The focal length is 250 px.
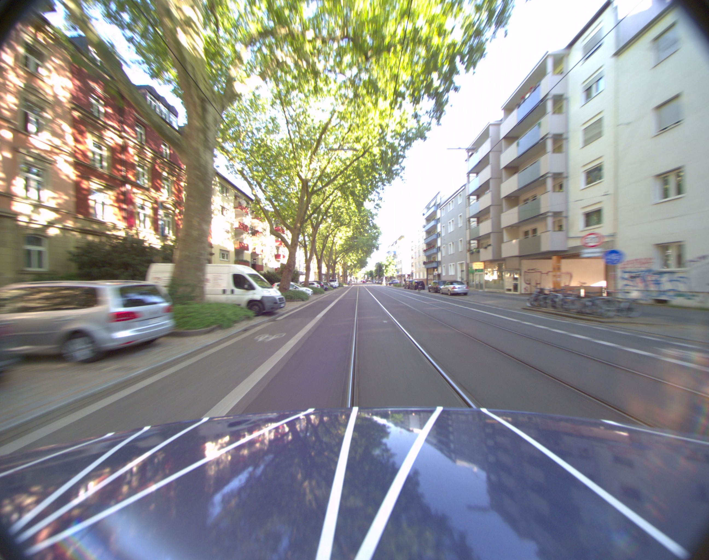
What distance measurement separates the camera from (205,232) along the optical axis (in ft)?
29.7

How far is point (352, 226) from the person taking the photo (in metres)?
42.5

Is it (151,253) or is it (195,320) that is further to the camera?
(151,253)

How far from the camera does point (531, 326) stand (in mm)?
8911

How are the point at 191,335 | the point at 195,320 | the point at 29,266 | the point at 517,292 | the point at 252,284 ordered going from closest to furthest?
the point at 191,335 → the point at 195,320 → the point at 252,284 → the point at 29,266 → the point at 517,292

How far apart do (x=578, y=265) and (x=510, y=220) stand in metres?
7.85

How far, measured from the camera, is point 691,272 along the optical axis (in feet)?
36.4

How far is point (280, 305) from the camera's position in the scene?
1209 cm

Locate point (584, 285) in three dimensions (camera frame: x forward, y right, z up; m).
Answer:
(22.87, 20.95, -0.28)

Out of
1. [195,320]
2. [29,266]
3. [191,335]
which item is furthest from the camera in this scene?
[29,266]

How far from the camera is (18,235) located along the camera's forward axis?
1251 centimetres

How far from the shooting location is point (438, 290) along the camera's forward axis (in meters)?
28.9

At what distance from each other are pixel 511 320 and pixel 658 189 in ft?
35.5

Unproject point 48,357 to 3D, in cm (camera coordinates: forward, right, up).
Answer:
(480, -592, -143)

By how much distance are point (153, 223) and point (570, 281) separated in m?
36.7

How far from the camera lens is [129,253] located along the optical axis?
49.9 feet

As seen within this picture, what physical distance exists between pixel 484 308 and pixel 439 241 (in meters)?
33.9

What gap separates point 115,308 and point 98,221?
1714cm

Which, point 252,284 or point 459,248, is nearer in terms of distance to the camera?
point 252,284

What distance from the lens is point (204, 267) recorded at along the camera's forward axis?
921 centimetres

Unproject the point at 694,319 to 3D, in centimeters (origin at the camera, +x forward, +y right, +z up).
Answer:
(952, 1294, -139)

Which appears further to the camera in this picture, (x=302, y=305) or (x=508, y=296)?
(x=508, y=296)

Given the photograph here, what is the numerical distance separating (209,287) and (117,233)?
41.3 ft
